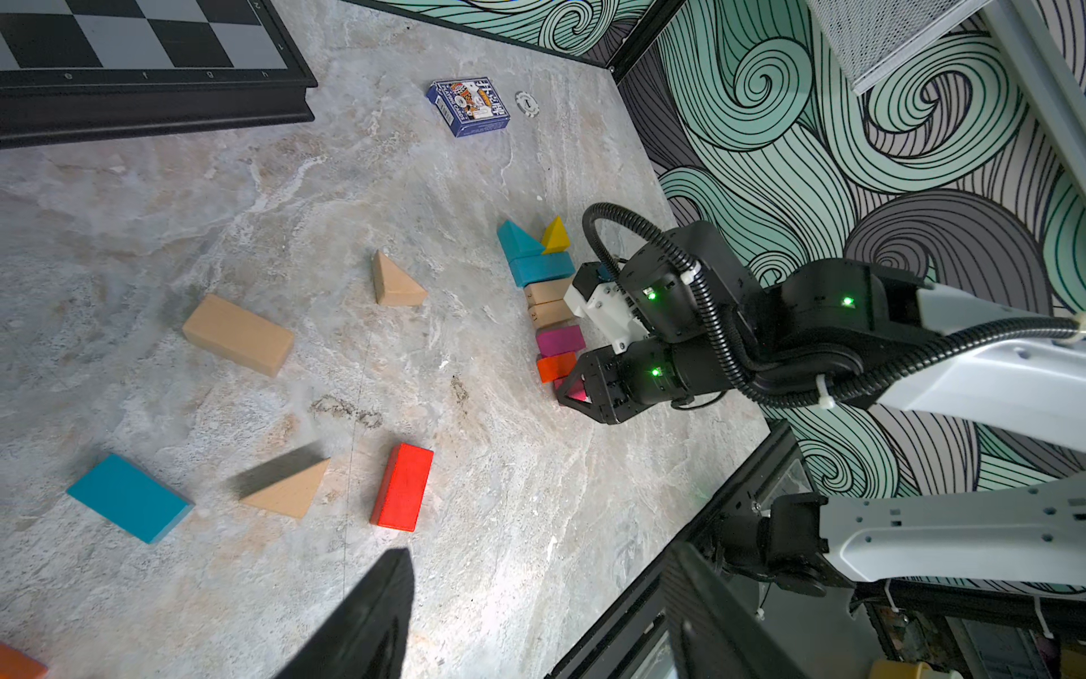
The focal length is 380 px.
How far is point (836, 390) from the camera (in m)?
0.236
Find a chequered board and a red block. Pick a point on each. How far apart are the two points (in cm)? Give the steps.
Chequered board: pixel (228, 24), depth ≈ 31.5 cm
Red block: pixel (397, 505), depth ≈ 29.0 cm
Gap in the image plane ≈ 39.3 cm
Depth gap = 31.5 − 29.0 = 2.5 cm
Distance = √(gap in the image plane² + depth gap²) = √(39.3² + 2.5²) = 39.4 cm
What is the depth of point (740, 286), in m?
0.259
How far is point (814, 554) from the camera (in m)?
0.387
